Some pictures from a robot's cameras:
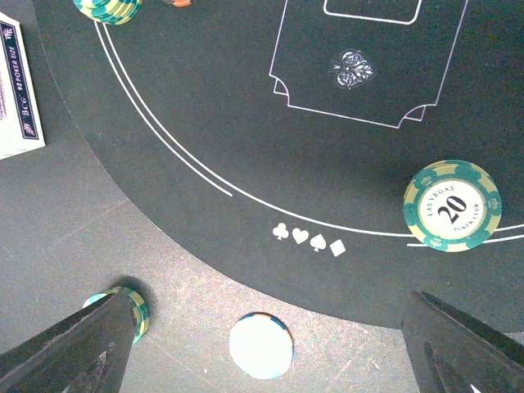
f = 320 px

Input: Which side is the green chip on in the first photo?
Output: right
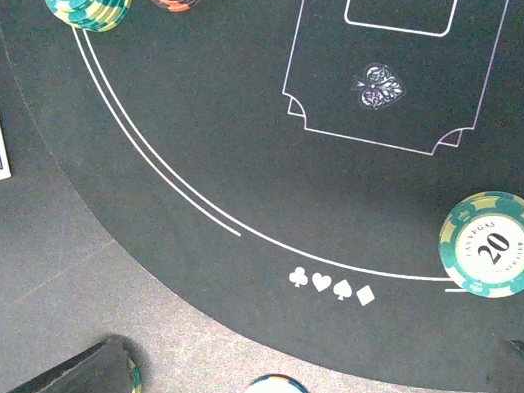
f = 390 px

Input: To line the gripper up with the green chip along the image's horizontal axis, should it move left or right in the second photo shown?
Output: right
